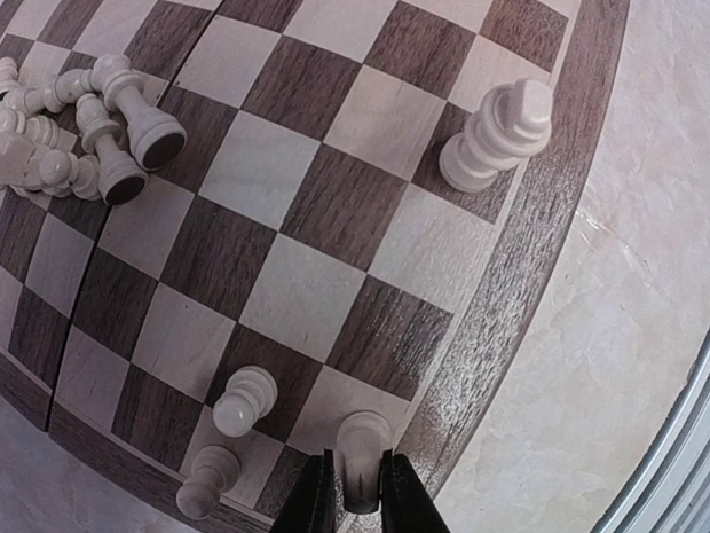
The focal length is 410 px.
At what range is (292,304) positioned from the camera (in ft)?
0.398

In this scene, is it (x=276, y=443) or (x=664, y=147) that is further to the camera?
(x=664, y=147)

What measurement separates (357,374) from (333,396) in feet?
0.034

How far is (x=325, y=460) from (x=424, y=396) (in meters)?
0.045

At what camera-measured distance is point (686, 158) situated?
0.482ft

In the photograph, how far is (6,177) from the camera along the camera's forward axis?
8.9cm

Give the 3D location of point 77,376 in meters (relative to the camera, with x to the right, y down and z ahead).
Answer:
(-0.102, 0.040, 0.121)

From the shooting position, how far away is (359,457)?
0.284ft

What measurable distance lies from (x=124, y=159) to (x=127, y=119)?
15 millimetres

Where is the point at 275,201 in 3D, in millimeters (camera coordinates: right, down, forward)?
(-24, -20, 121)

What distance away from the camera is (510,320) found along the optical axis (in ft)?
0.401

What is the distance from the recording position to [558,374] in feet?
0.482

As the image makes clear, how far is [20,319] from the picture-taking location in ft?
0.396

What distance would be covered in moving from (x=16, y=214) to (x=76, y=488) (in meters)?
0.134

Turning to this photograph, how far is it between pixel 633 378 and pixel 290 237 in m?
0.158

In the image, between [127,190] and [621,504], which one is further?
[621,504]

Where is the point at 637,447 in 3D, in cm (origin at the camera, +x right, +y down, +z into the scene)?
(13.5, 8.6, 14.7)

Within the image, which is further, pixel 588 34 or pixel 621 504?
pixel 621 504

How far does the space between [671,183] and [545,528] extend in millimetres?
172

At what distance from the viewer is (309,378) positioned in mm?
122

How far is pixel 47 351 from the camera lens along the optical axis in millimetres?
121
